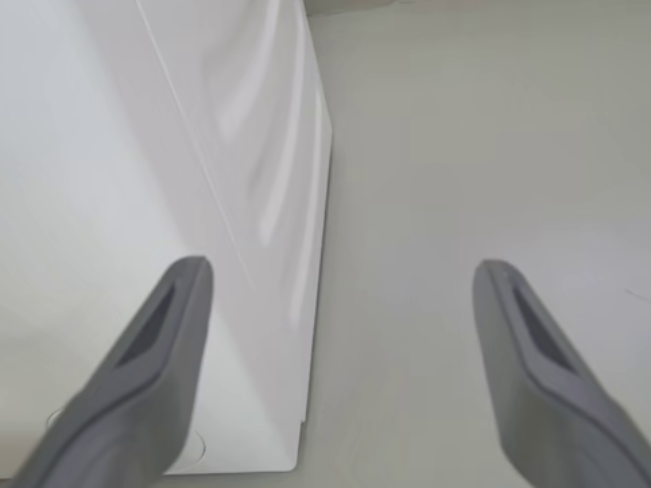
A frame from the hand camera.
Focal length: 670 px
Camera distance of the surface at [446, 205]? 70.6 cm
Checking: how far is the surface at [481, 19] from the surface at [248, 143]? 65.2 cm
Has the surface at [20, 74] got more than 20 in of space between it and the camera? No
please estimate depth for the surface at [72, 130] 27.8 cm
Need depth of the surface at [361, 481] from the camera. 51.0 cm
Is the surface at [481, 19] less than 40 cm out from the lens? No
